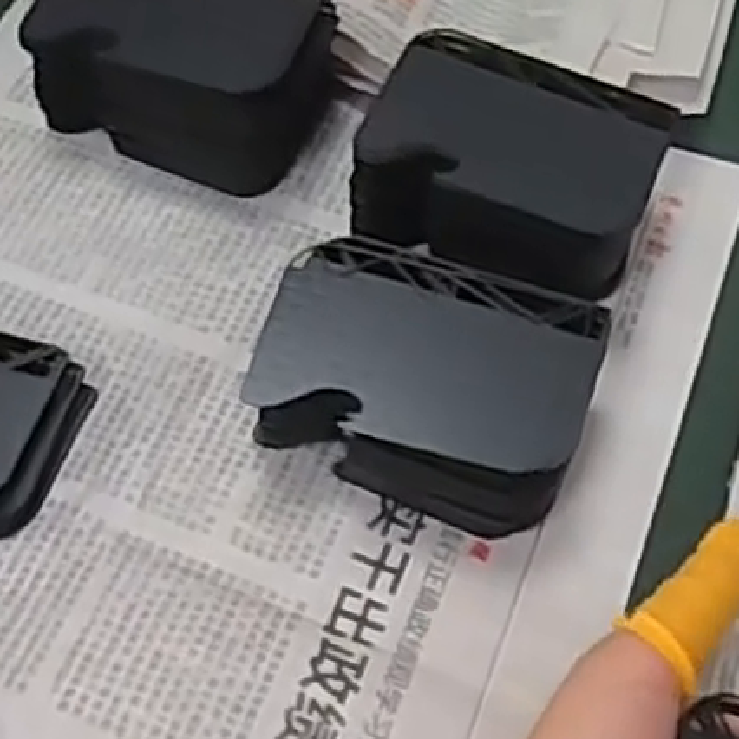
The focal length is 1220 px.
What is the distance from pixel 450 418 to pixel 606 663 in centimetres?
7.5

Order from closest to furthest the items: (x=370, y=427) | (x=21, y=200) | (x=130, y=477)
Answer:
(x=370, y=427) < (x=130, y=477) < (x=21, y=200)

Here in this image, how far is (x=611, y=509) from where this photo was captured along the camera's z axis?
0.357 m

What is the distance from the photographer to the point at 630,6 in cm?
41.8

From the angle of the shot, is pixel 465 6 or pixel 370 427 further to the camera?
pixel 465 6

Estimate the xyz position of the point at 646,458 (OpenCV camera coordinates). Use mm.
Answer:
(81, 26, 364)

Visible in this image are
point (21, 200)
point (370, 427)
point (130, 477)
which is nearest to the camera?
point (370, 427)

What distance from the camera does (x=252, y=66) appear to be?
1.193 feet

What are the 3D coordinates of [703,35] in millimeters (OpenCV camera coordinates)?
(115, -115, 413)

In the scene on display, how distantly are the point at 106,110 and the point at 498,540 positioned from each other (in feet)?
0.599

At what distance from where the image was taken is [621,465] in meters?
0.363

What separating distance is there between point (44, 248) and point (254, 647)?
0.480 feet

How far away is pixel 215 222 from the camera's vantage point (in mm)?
397

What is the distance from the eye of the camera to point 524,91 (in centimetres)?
35.9

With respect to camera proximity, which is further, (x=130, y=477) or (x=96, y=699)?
(x=130, y=477)

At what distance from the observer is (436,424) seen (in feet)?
1.050

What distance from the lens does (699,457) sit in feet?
1.198

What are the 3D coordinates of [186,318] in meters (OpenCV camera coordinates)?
(-0.057, -0.016, 0.383)

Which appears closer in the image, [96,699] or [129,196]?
[96,699]

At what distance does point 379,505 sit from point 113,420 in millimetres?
84

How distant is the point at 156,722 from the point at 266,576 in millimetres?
47

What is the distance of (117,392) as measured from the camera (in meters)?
0.371

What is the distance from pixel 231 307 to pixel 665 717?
0.601ft
